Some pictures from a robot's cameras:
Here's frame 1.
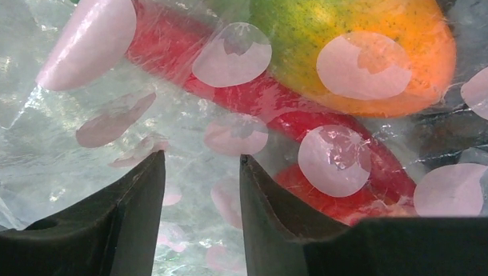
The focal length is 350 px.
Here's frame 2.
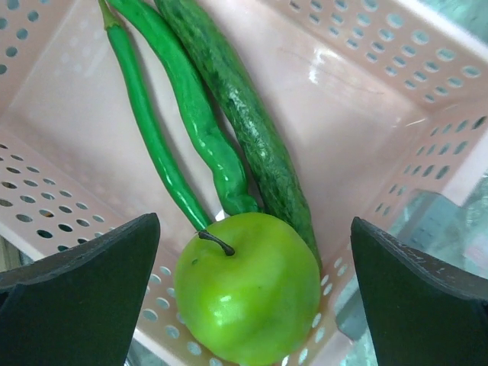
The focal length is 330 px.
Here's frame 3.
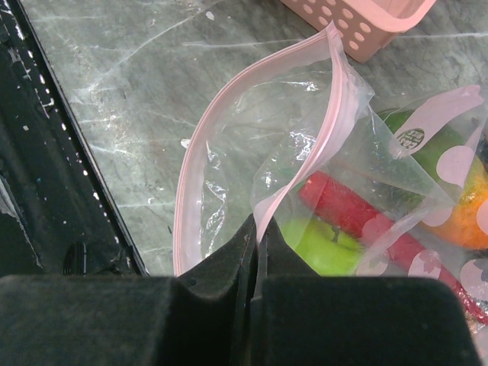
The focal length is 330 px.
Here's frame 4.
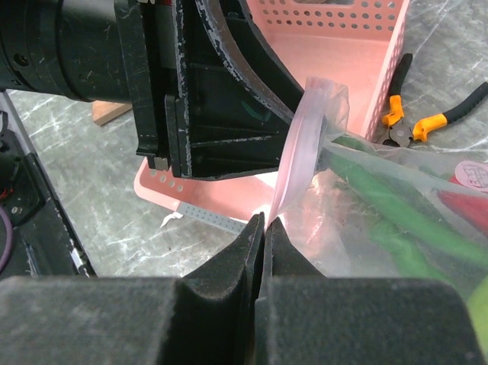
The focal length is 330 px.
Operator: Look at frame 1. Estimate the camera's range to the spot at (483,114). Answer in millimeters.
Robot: 110
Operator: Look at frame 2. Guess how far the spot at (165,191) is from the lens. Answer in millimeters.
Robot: 250
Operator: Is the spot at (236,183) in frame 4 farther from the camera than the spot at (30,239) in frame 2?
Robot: Yes
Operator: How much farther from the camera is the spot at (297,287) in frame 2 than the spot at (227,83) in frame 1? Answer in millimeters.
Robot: 35
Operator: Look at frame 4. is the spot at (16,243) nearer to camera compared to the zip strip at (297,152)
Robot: No
